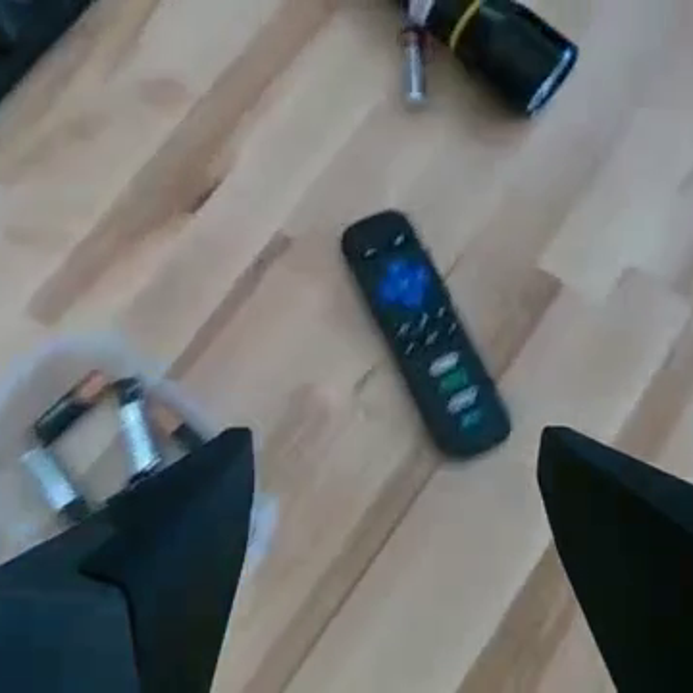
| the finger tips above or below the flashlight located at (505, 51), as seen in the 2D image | Below |
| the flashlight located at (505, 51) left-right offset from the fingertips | Right: 3.0 in |
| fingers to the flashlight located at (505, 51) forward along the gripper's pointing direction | 11.1 in |
